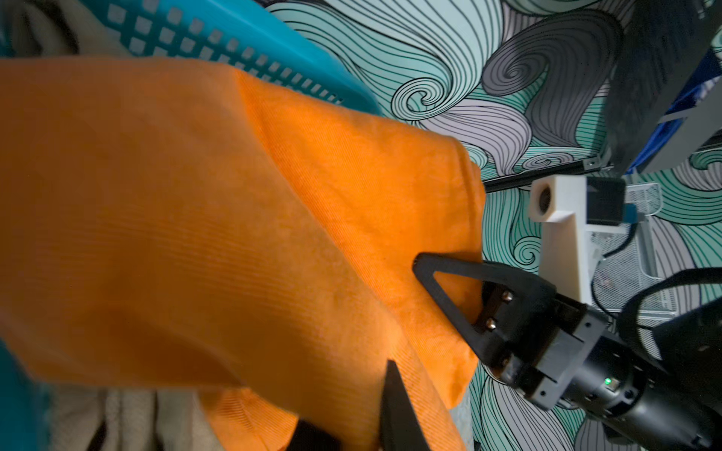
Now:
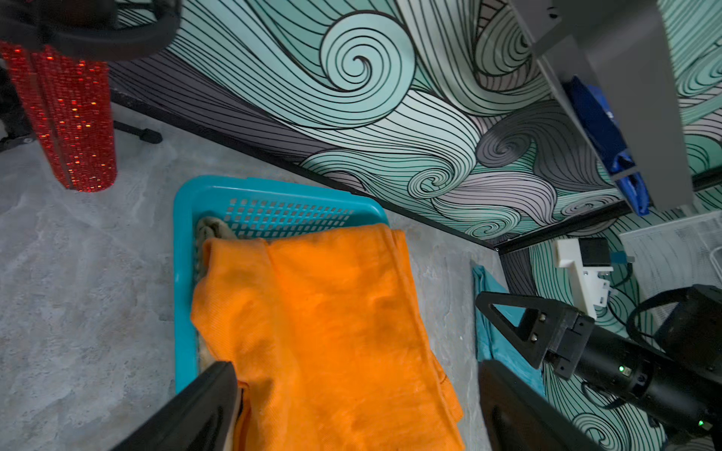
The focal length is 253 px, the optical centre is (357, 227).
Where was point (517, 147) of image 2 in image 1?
[527, 73]
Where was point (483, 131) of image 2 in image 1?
[506, 36]
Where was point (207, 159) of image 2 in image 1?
out of view
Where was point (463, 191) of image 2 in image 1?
[448, 119]
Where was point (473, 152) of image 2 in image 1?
[482, 66]
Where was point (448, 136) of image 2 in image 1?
[465, 32]
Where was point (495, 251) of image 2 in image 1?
hidden
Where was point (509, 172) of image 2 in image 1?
[503, 105]
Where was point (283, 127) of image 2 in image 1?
out of view
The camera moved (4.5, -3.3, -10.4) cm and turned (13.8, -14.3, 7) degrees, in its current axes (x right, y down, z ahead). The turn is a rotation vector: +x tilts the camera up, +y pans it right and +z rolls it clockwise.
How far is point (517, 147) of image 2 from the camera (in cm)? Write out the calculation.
Match in image 1: (527, 73)
Lens distortion: small, but non-square pixels can throw off triangulation
Depth ≈ 48.6 cm
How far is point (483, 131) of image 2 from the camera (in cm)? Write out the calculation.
Match in image 1: (506, 36)
Lens distortion: small, but non-square pixels can throw off triangulation
Depth ≈ 44.7 cm
